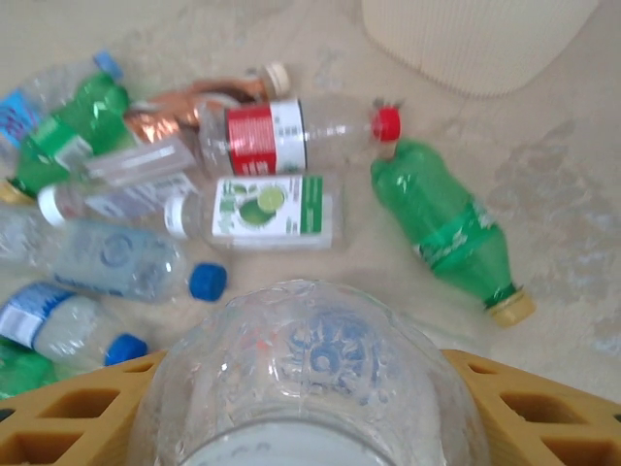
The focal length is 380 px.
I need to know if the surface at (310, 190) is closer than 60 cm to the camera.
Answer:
yes
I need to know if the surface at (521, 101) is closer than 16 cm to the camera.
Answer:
no
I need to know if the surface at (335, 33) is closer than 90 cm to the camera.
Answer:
yes
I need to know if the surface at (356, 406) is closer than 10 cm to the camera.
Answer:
yes
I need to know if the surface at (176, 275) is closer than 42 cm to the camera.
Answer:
yes
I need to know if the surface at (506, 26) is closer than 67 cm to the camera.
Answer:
yes
